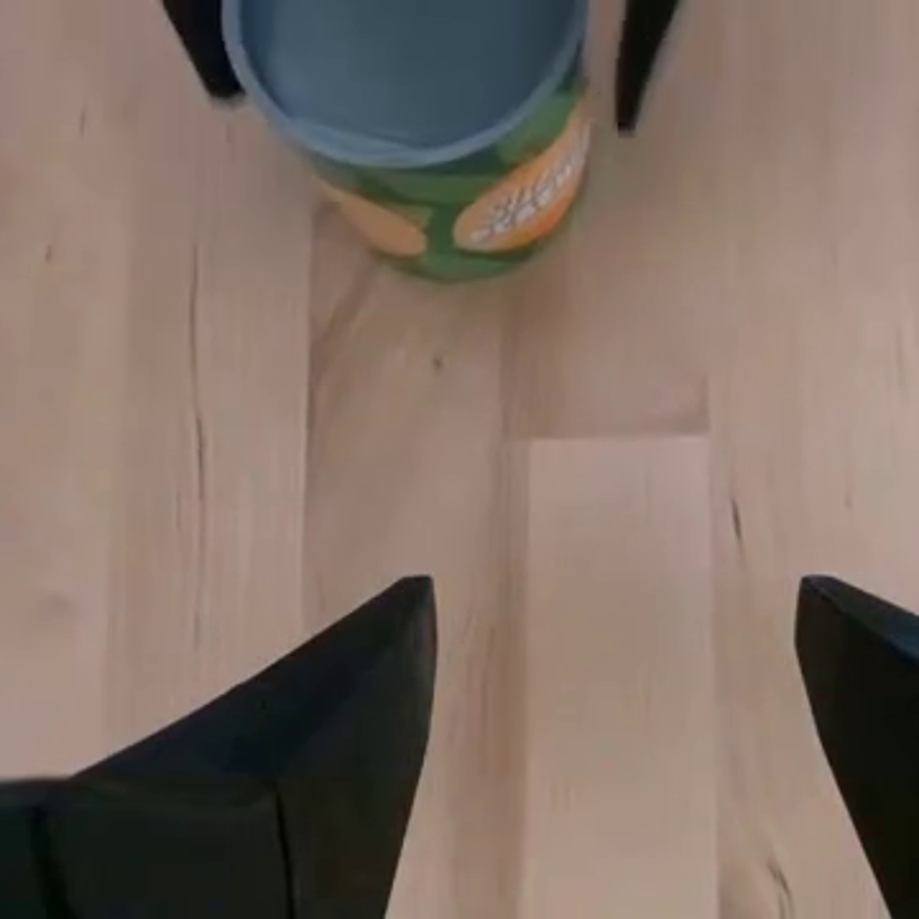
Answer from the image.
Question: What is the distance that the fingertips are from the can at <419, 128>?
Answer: Approximately 8.9 centimeters.

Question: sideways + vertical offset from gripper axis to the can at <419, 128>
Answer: 3.2 centimeters left, 6.0 centimeters up.

